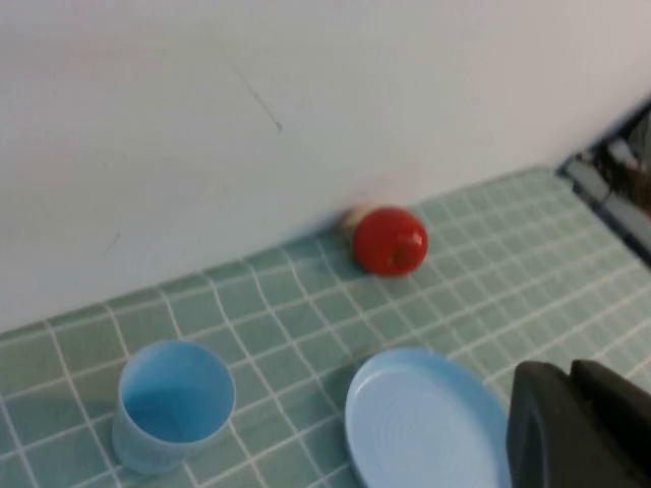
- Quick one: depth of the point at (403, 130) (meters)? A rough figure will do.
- 0.61 meters.
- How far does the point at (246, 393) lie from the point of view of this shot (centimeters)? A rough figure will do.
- 55 centimeters.
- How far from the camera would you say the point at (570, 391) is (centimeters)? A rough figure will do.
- 10 centimeters.
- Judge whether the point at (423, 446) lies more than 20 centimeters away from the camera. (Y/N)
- Y.
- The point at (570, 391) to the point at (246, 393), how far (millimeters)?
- 478 millimeters.
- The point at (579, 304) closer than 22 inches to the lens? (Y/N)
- N.
